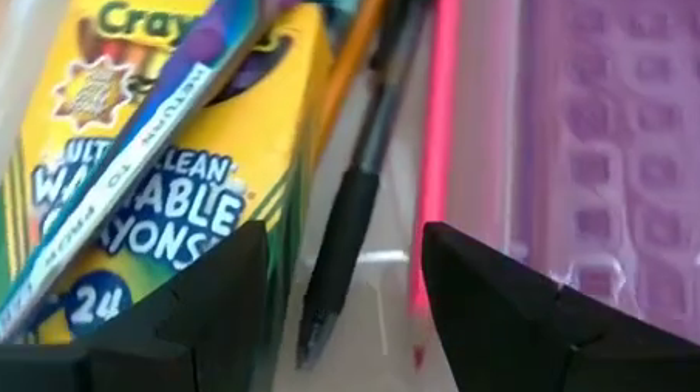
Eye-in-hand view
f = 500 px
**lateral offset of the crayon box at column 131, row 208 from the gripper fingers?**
48 millimetres left

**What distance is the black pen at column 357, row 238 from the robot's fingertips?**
34 millimetres

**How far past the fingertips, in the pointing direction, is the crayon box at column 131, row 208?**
7 millimetres

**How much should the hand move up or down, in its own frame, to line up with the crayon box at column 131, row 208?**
4 millimetres up

